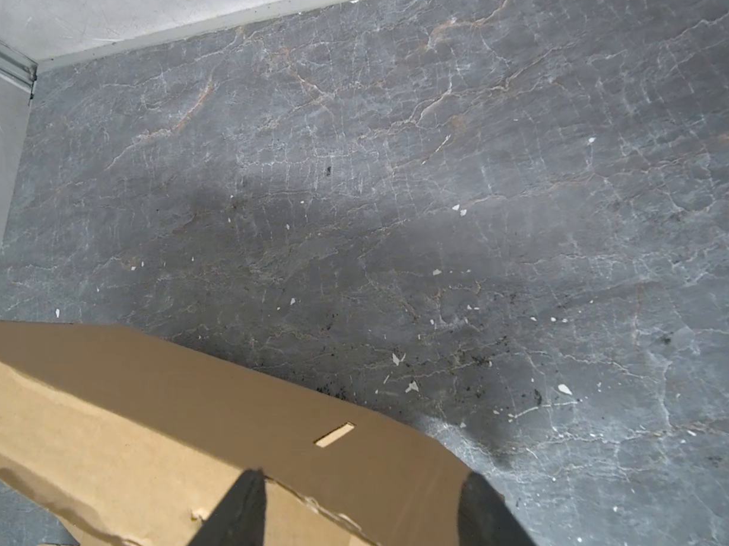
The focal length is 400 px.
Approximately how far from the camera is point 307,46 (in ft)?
1.358

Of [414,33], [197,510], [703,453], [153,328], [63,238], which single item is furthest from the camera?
[63,238]

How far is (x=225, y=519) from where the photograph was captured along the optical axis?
0.252 ft

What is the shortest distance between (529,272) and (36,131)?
0.678m

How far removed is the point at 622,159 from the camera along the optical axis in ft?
0.970

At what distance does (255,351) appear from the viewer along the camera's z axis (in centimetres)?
38.4

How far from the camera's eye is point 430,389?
0.321m

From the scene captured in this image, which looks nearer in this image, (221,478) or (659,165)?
(221,478)

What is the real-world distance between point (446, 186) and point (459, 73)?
0.099 meters

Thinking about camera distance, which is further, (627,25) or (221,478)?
(627,25)

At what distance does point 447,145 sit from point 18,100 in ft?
2.341

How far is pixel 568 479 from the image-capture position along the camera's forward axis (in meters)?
0.280

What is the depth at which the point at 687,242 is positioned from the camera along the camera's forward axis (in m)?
0.275

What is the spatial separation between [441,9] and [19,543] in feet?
2.295

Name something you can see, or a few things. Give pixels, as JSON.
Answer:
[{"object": "paper box", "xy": [94, 398]}]

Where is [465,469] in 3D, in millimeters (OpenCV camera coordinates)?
(62, 113, 249)

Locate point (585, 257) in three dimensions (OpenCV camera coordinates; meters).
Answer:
(0.163, -0.011, 0.295)

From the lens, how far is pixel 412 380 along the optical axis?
0.327 meters
